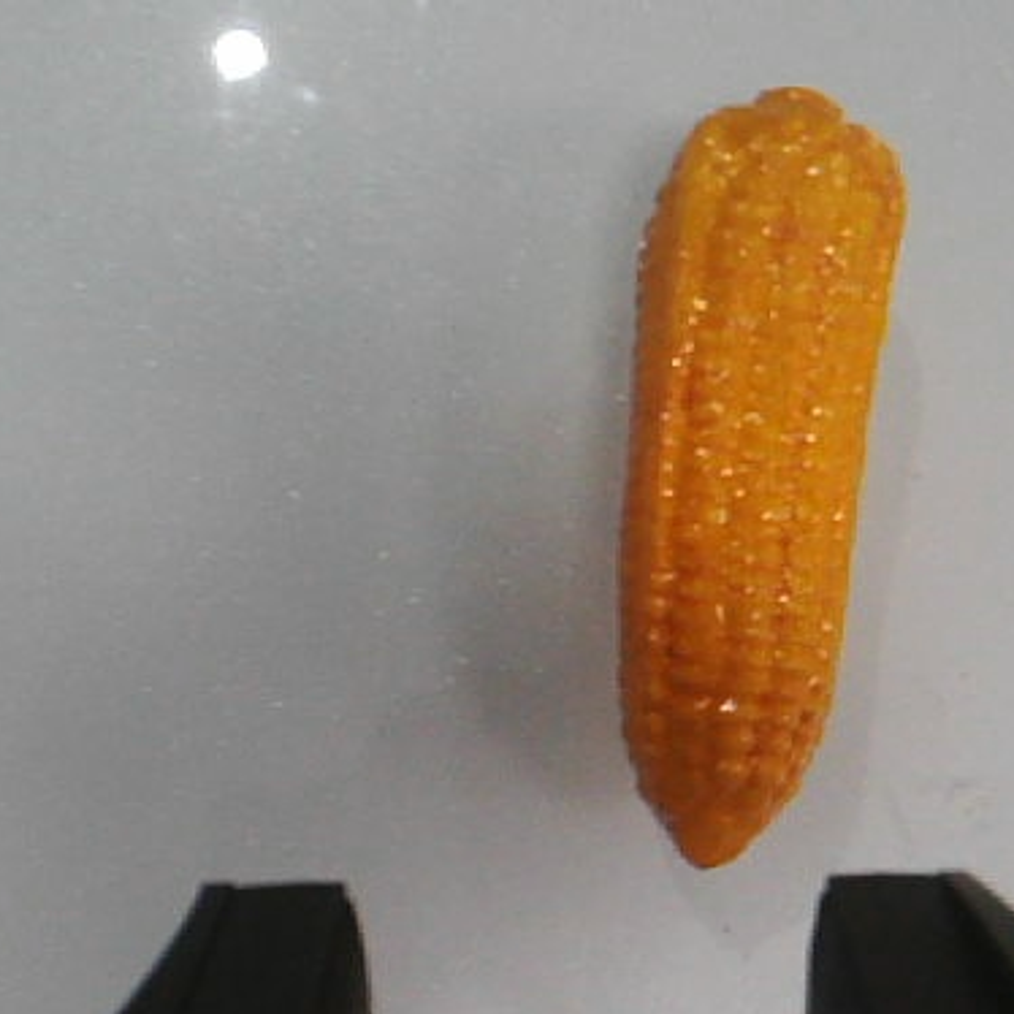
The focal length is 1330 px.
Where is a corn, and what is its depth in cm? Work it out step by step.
Pixel: (771, 245)
Edges: (683, 855), (794, 90)
Size in pixels = √((794 - 683)² + (855 - 90)²) = 773 px
True size ≈ 13.5 cm
Distance = focal length · true size / size in pixels = 1330 · 13.5 / 773 = 23.2 cm
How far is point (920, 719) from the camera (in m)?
0.258
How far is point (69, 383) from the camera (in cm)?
26.6
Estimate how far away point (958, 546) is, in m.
0.262
